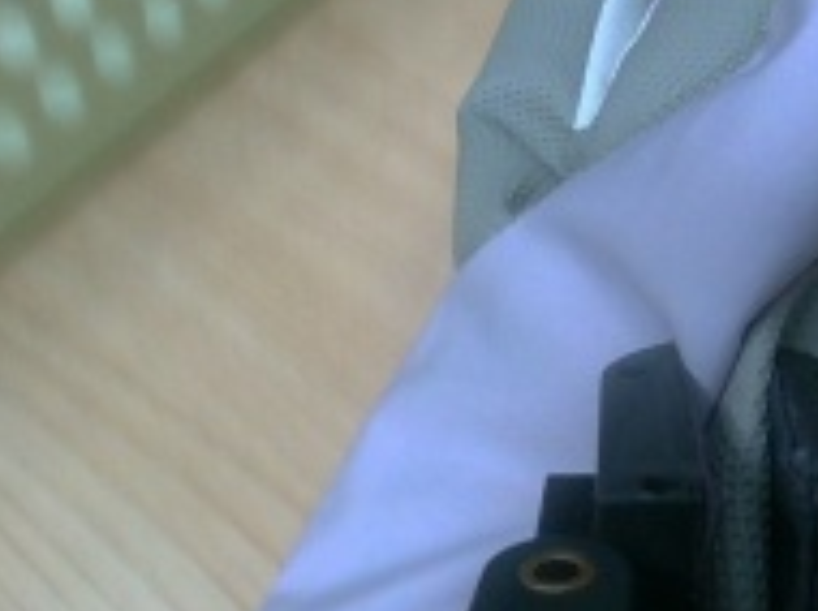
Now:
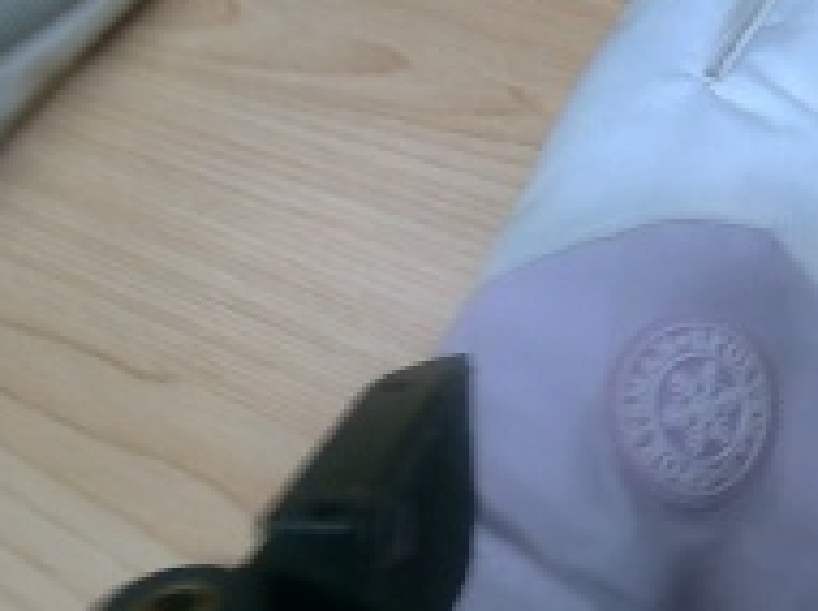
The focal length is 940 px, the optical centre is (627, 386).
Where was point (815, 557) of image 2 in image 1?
out of view
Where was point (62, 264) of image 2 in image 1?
out of view
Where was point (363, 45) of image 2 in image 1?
out of view
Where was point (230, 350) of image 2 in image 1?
out of view
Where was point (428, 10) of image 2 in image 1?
out of view
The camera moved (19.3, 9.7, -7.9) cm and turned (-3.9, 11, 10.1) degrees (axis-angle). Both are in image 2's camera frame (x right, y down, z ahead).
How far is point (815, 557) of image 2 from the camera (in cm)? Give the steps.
Same point in image 1: out of view, so can't triangulate
Depth ≈ 13.3 cm
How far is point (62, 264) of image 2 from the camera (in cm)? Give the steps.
Same point in image 1: out of view, so can't triangulate
Depth ≈ 21.0 cm
